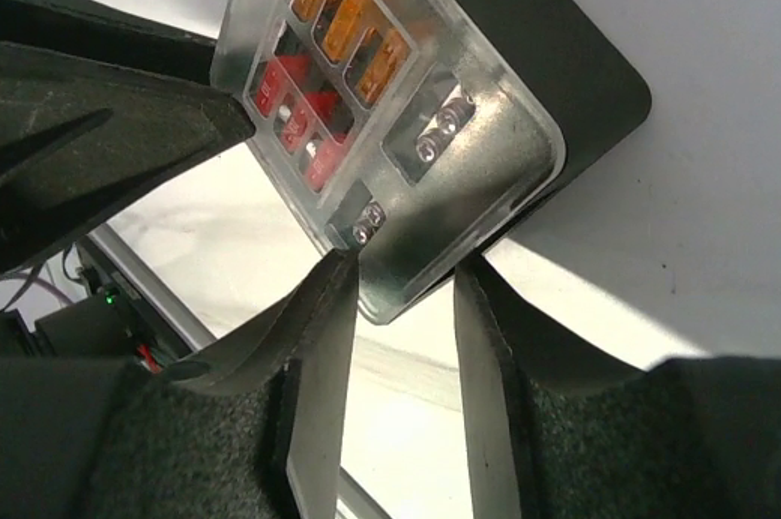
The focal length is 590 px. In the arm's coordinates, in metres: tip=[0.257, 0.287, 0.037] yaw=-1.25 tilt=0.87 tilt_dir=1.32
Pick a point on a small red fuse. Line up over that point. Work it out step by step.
Small red fuse: pixel (295, 66)
Going straight down, the gripper lands at: (395, 262)
Error right in the image ≈ -0.028 m
Error up in the image ≈ 0.046 m
Image right, in the arm's axes = (cos(yaw), sin(yaw)) = (cos(-1.25), sin(-1.25)) = (0.315, -0.949)
Image up, in the arm's axes = (-sin(yaw), cos(yaw)) = (0.949, 0.315)
Move = error right × image right + error up × image up = -0.028 × (0.315, -0.949) + 0.046 × (0.949, 0.315) = (0.035, 0.041) m
New position = tip + move = (0.257, 0.287) + (0.035, 0.041) = (0.292, 0.328) m
Distance to move = √(0.035² + 0.041²) = 0.054 m
Lined up before the move (within 0.02 m)? 0.054 ≥ 0.02, so no
